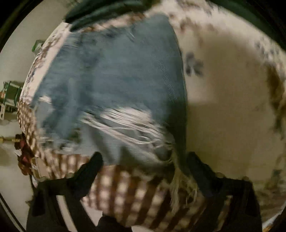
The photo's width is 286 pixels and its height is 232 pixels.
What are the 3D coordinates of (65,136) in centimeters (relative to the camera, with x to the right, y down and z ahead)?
(-13.6, 2.7, 15.3)

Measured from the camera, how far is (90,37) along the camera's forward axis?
0.589 feet

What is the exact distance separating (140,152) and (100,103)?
0.283ft

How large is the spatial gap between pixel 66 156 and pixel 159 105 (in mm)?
182

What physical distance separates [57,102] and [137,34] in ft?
0.656

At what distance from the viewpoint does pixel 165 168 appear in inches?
4.60

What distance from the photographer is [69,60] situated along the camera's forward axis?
0.180 m

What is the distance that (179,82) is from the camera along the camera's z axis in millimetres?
125

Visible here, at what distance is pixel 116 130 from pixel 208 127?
113 mm

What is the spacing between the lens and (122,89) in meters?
0.138

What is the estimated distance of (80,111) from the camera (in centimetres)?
15.2

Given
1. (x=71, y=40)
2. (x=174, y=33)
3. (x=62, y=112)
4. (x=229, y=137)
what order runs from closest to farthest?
1. (x=229, y=137)
2. (x=174, y=33)
3. (x=62, y=112)
4. (x=71, y=40)

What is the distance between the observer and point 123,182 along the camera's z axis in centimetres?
12.4

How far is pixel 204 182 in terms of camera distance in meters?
0.065

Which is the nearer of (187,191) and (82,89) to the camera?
(187,191)

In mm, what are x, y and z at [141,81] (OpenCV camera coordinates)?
(-3, -51, 134)

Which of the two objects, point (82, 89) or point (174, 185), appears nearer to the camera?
point (174, 185)
